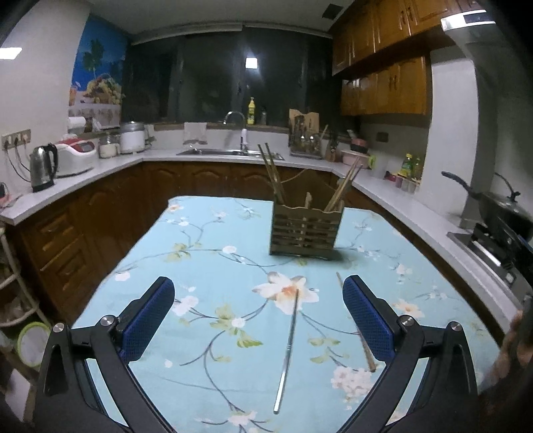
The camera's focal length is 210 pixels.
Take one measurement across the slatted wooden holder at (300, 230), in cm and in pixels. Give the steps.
Physical size ~ 18.9 cm
Edges: (303, 255), (311, 170)
Size in pixels = sqrt((311 - 303)**2 + (255 - 170)**2) = 85 px
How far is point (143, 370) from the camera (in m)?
0.173
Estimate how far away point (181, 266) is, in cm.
37.9
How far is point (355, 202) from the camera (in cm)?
103.1
